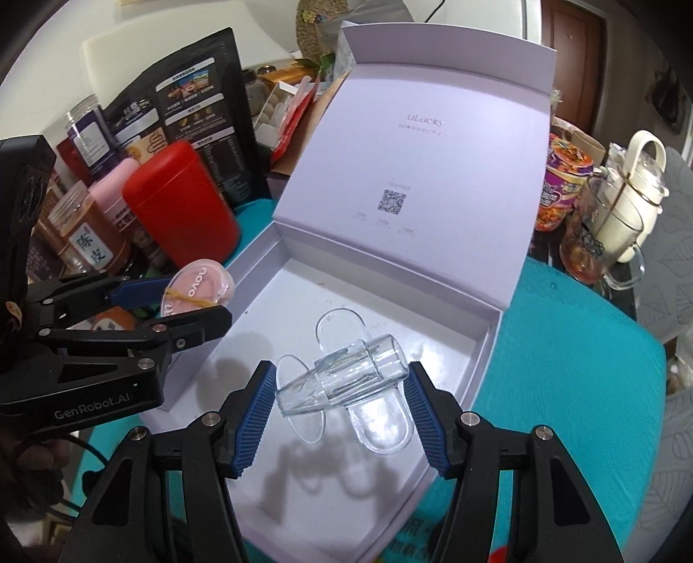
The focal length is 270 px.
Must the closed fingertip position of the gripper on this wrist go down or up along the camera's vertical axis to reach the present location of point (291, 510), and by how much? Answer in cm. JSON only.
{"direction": "down", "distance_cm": 13.0}

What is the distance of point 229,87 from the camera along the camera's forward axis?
0.729 ft

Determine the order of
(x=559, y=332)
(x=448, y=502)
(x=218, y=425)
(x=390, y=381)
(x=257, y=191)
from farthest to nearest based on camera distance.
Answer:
(x=257, y=191), (x=559, y=332), (x=448, y=502), (x=390, y=381), (x=218, y=425)

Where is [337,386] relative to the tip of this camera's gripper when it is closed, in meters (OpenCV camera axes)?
(-0.002, 0.000, -0.026)

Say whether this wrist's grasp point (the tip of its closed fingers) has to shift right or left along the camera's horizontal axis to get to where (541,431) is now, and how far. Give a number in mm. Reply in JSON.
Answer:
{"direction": "right", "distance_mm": 63}

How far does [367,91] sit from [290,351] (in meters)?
0.27

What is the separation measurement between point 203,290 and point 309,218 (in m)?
0.12

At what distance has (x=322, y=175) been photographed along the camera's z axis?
0.23 m

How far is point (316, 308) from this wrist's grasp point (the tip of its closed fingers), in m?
0.13

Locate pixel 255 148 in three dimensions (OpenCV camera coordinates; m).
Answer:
(-0.111, -0.190, 0.295)

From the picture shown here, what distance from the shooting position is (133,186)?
19.8cm

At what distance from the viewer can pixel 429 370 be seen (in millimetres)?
201

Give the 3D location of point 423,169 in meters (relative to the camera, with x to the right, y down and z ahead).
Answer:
(0.066, -0.100, 0.190)

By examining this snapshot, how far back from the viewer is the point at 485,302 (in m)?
0.17

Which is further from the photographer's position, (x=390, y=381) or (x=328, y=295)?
(x=328, y=295)

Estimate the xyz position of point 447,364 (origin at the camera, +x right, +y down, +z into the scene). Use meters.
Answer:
(0.087, 0.057, 0.201)

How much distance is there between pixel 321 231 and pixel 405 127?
0.12 meters

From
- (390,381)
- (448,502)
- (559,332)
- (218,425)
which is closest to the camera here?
(218,425)

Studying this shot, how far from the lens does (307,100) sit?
0.879 feet

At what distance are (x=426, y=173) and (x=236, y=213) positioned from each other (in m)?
0.28

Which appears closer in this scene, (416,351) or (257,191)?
(416,351)

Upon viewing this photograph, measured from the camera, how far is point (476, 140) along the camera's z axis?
172mm

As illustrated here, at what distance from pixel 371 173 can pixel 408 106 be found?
0.273 ft

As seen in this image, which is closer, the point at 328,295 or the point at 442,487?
the point at 442,487

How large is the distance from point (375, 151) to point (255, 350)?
210 mm

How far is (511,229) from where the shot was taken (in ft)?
0.53

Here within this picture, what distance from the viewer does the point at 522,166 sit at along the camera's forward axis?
6.13 inches
